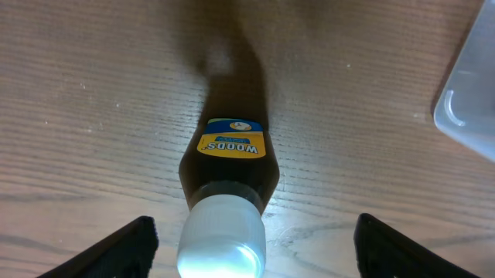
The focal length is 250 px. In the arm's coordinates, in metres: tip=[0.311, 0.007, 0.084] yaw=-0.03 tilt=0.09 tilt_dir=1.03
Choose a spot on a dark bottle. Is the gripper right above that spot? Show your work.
Dark bottle: at (229, 166)
Spot straight below the gripper: (246, 228)
Offset right in the image ≈ -0.007 m
Offset up in the image ≈ 0.014 m
Image right, in the arm's axes = (cos(yaw), sin(yaw)) = (cos(-0.03), sin(-0.03)) = (1.000, -0.030)
Image up, in the arm's axes = (-sin(yaw), cos(yaw)) = (0.030, 1.000)
Move = offset right * image right + offset up * image up = -0.007 * (1.000, -0.030) + 0.014 * (0.030, 1.000) = (-0.007, 0.014) m
Goal = tip + move = (0.311, 0.007) + (-0.007, 0.014) = (0.304, 0.021) m
Length of the move = sqrt((-0.007)^2 + 0.014^2) = 0.016 m
Lined up (within 0.02 m)? 0.016 < 0.02, so yes
